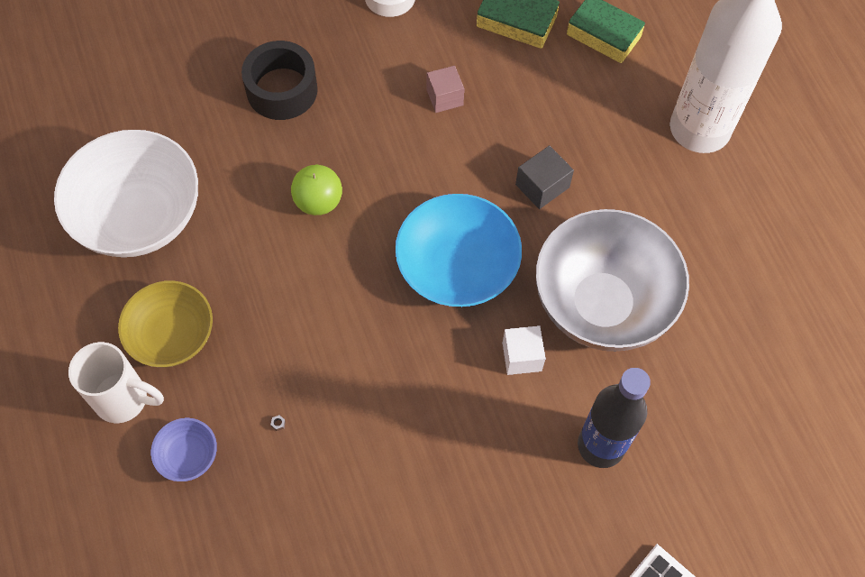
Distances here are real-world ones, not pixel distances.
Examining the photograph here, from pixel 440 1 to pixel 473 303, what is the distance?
520mm

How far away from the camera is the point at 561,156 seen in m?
1.51

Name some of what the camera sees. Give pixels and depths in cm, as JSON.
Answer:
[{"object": "bowl", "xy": [165, 324], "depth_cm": 139.1}, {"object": "bottle", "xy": [614, 420], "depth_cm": 118.2}]

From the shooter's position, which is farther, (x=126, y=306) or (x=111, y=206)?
(x=111, y=206)

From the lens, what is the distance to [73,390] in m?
1.36

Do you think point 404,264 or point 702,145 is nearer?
point 404,264

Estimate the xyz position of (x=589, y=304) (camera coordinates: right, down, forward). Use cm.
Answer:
(20.6, 2.1, 141.0)

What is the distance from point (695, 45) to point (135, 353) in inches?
36.00

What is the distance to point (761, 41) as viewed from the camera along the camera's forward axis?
129.7cm

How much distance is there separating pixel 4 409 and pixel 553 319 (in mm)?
696

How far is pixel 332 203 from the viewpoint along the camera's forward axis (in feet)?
4.69

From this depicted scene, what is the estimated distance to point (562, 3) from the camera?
1.62m

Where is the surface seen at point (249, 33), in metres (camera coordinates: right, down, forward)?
(-0.272, -0.377, 1.592)

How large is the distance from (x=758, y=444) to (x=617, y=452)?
0.20 m

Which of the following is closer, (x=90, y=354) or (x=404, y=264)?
(x=90, y=354)

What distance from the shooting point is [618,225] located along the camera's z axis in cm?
140.7

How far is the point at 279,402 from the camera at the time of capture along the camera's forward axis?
4.437ft

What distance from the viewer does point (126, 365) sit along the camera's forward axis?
1262 mm
